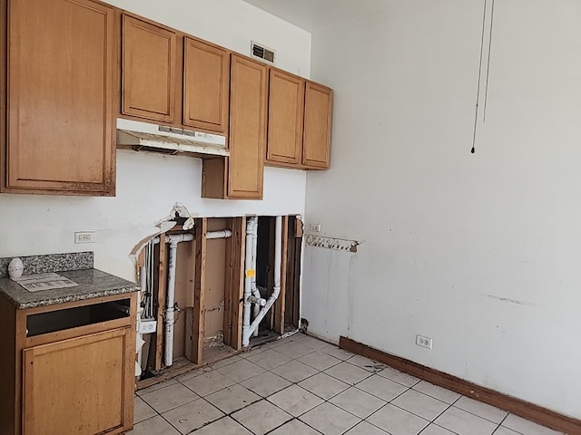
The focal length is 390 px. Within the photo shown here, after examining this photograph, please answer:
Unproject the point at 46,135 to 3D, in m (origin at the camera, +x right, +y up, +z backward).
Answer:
(-1.30, 0.44, -2.09)

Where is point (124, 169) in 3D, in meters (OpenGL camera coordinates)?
(-1.16, 0.33, -2.75)

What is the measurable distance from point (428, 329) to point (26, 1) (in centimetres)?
341

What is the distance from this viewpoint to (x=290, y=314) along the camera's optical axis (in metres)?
4.30

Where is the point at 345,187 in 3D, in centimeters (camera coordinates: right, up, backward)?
(53, 29, -379)

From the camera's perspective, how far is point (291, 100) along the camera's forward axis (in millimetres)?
3457

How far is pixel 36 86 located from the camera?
204 centimetres

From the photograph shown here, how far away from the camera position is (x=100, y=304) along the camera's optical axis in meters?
2.42

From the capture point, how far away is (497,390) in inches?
112

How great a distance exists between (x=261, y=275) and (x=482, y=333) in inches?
88.1

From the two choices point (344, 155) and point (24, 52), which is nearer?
point (24, 52)

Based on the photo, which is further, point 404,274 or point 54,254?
point 404,274

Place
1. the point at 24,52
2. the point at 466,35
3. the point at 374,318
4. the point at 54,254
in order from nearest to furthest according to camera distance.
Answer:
the point at 24,52
the point at 54,254
the point at 466,35
the point at 374,318

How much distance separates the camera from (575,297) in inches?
99.5

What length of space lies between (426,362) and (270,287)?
1689 mm

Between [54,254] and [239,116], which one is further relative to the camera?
[239,116]

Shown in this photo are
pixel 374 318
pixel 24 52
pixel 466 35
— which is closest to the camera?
pixel 24 52

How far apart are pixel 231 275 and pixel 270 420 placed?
142 cm

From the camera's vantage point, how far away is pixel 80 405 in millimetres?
2025

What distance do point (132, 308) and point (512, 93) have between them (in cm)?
288

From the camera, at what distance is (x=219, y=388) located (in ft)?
9.71

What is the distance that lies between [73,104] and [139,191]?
806 mm

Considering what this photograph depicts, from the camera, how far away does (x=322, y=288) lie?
3996mm
